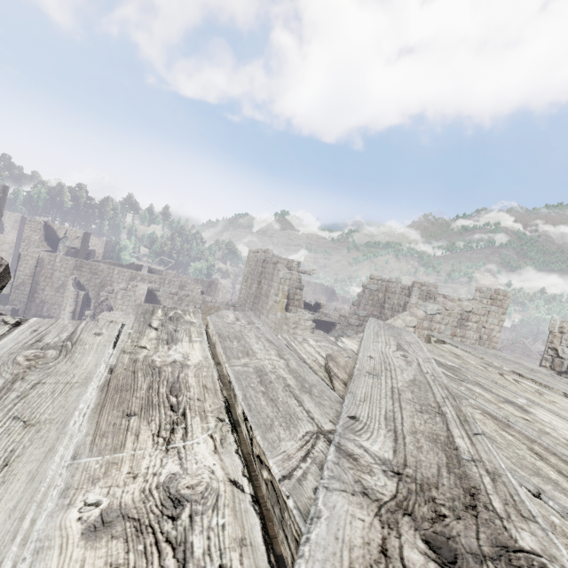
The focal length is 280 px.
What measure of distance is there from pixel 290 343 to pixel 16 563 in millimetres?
1929

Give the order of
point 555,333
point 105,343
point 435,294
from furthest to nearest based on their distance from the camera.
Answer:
1. point 435,294
2. point 555,333
3. point 105,343

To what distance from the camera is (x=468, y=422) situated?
1.24 m

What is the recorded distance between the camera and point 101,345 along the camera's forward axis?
1743 millimetres

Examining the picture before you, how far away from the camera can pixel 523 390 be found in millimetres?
2459

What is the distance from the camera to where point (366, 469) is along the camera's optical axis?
80cm

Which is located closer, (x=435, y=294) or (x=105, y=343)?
(x=105, y=343)

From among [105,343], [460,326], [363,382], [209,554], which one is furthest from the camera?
[460,326]

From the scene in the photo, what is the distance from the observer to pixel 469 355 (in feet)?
10.6

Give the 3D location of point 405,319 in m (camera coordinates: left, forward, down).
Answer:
(-6.09, 14.28, 1.81)

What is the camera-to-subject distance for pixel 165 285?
31.6 metres

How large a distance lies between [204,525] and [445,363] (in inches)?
105

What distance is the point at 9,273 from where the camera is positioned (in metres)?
2.33

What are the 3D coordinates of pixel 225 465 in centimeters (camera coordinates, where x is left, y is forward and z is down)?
(20, 100, 64)

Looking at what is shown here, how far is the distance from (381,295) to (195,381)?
80.8 ft

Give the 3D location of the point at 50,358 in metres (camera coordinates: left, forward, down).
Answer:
(1.24, 1.50, 0.39)

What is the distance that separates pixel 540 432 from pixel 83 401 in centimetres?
255

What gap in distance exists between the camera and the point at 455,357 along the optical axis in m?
3.04

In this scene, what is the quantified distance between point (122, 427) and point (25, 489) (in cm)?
31

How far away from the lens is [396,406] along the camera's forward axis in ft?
4.15

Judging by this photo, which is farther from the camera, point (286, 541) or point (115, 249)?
point (115, 249)

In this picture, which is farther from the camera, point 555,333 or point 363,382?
point 555,333

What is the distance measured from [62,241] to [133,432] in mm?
92470
